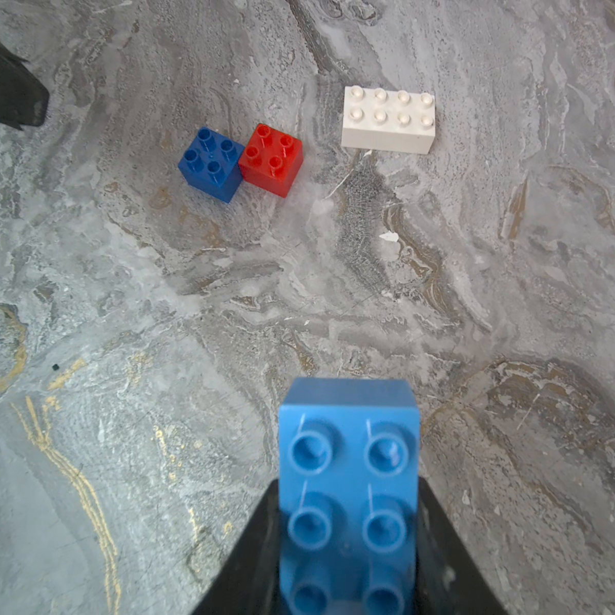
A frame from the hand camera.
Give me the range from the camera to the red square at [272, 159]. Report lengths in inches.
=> Approximately 8.7 inches.
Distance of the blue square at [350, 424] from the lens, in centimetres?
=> Approximately 8.0 centimetres.
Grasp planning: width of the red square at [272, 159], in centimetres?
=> Approximately 3.5 centimetres.
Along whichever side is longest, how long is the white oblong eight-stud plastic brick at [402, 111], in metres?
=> Approximately 0.063 metres.
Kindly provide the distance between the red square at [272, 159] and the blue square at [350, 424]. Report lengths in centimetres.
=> Approximately 18.8 centimetres.
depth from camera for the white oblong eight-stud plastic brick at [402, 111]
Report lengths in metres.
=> Approximately 0.238 metres.
